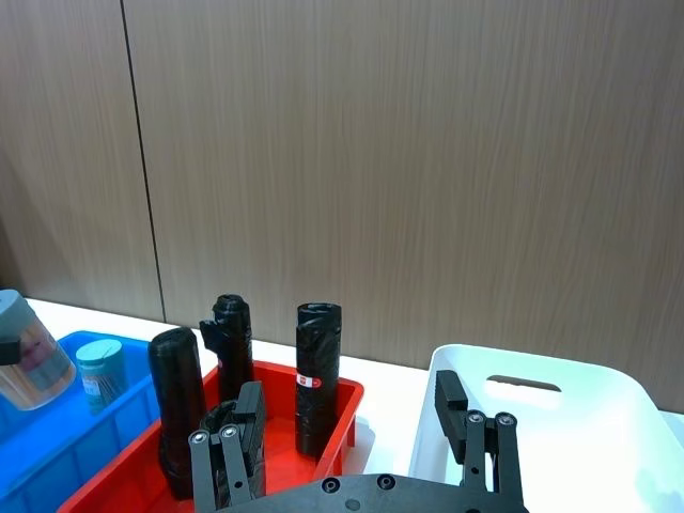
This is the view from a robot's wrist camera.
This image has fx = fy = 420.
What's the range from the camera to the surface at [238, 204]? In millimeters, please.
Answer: 630 millimetres
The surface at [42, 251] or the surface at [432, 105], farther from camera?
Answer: the surface at [42, 251]
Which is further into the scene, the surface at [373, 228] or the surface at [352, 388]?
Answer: the surface at [373, 228]
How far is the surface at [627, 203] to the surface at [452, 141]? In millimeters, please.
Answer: 212 millimetres
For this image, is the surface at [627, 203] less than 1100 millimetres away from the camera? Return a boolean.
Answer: true
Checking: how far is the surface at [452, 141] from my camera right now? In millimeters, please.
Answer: 517 millimetres
